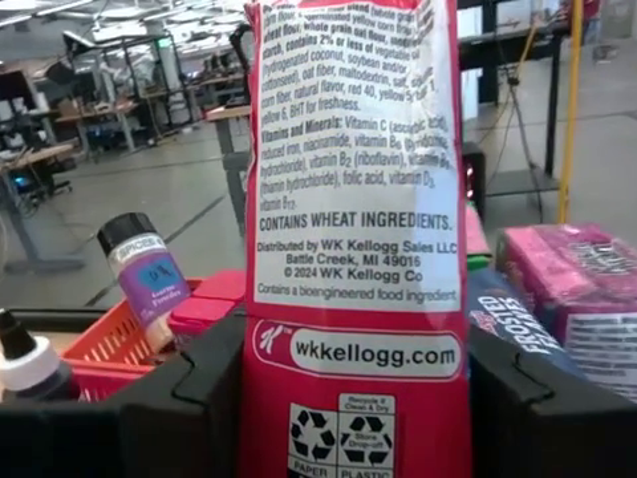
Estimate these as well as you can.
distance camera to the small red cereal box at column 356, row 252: 6.7 centimetres
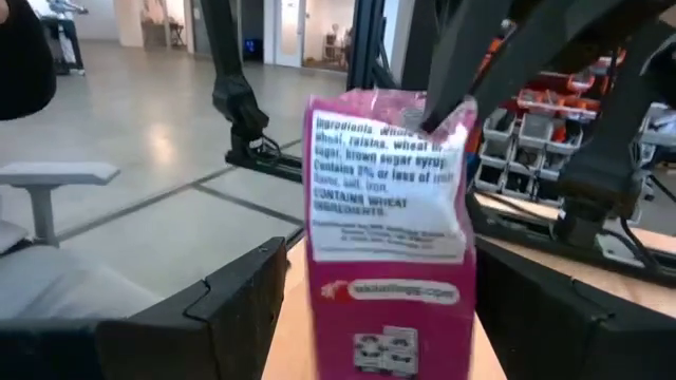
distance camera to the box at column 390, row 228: 7.5 centimetres
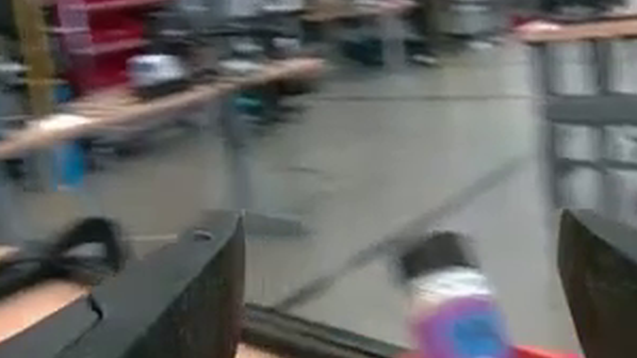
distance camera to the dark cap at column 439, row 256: 38.2 centimetres
